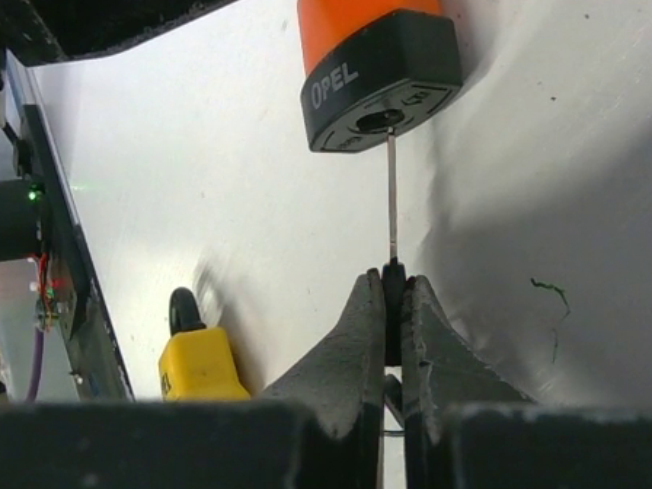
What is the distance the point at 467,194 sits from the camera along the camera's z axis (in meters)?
0.143

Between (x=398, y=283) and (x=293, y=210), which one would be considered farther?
(x=293, y=210)

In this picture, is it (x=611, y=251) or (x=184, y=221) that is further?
(x=184, y=221)

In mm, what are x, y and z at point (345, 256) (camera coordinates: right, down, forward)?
(7, 4, 190)

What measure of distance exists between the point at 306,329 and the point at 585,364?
110 mm

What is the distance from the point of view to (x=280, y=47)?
207mm

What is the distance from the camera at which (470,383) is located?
8.2cm

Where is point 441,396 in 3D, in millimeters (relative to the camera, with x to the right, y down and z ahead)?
(15, 19, 78)

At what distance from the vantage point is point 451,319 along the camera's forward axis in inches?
6.06

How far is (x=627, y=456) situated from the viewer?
31mm

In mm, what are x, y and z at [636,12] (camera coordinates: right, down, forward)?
(54, -41, 102)

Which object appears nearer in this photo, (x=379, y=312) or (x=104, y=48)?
(x=379, y=312)

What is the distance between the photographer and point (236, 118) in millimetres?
239

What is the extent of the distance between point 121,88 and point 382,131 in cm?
24.2

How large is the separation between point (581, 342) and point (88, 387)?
0.431 metres

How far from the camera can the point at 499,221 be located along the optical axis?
136 mm

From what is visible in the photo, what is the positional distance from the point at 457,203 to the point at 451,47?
3.6 cm

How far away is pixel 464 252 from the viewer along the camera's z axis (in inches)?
5.78

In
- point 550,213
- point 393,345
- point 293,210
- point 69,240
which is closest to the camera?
point 393,345

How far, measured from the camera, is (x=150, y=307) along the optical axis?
0.357 meters

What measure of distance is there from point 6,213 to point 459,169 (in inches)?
17.28

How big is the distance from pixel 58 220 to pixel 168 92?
0.238m

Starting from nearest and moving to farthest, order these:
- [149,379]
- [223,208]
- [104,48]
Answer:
[104,48] → [223,208] → [149,379]
